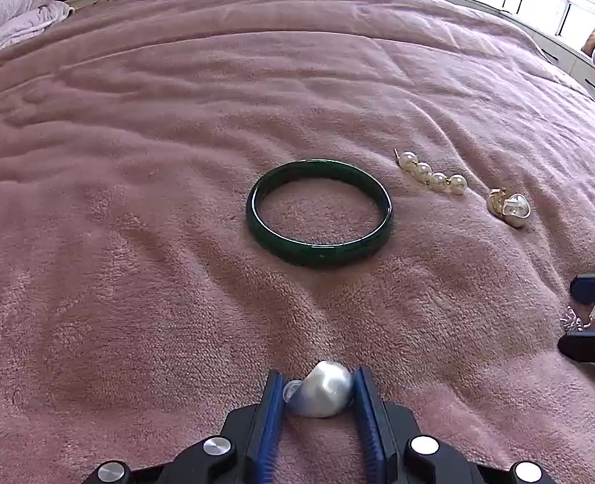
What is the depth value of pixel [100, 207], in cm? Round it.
Estimated at 17 cm.
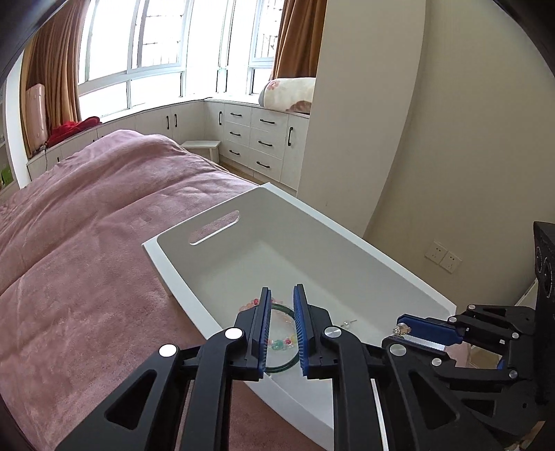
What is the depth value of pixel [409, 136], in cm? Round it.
Estimated at 65 cm.
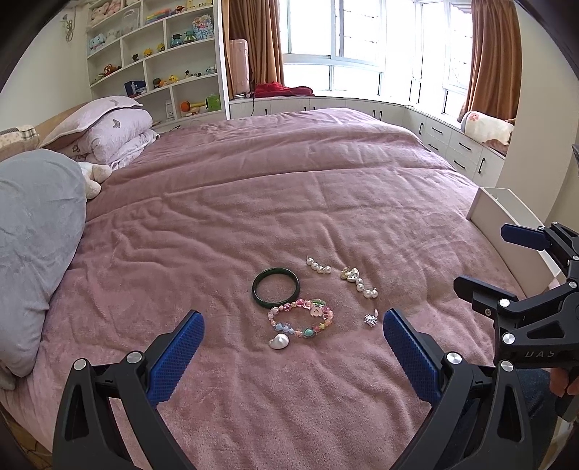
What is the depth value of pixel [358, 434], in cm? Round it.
Estimated at 16 cm.
